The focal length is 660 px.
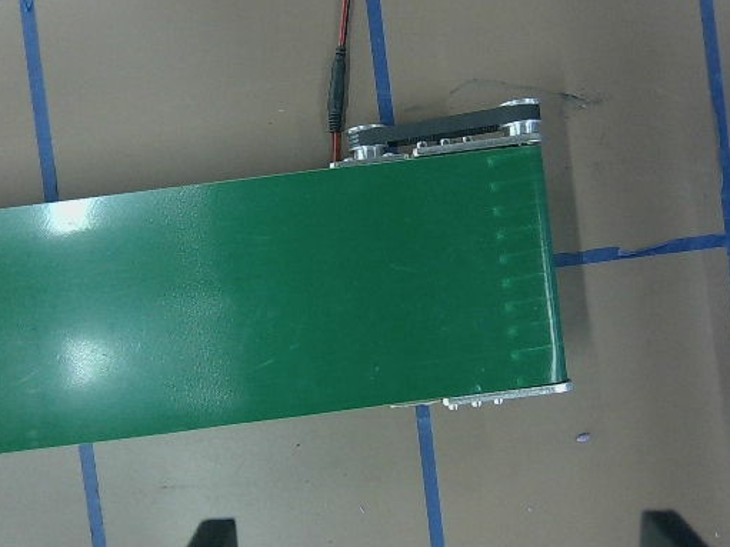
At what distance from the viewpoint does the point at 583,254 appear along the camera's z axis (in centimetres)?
47.1

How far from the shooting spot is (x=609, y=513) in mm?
477

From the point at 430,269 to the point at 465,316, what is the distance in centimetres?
3.6

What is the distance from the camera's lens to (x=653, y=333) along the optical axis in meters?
0.472

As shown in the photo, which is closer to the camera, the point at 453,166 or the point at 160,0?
the point at 453,166

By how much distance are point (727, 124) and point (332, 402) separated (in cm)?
34.2

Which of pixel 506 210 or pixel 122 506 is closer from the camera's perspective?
pixel 506 210

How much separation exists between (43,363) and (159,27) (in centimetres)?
24.1

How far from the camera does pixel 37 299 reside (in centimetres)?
41.5

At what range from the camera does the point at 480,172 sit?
0.406 meters

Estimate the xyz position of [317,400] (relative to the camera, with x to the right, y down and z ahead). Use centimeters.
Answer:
(-2.9, 7.9, 41.1)

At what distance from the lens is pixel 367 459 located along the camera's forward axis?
47.9cm

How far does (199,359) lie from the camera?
1.358 feet

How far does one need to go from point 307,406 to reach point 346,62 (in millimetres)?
240

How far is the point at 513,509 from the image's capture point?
0.478 metres

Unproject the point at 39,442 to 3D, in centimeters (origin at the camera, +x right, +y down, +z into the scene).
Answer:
(-20.2, 10.5, 41.6)

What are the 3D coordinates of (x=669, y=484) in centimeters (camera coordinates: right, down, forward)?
(22.4, 15.6, 47.5)

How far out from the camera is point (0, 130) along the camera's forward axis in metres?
0.476

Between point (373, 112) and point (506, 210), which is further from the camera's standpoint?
point (373, 112)

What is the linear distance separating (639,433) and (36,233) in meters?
0.431

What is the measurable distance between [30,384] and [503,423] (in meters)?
0.316
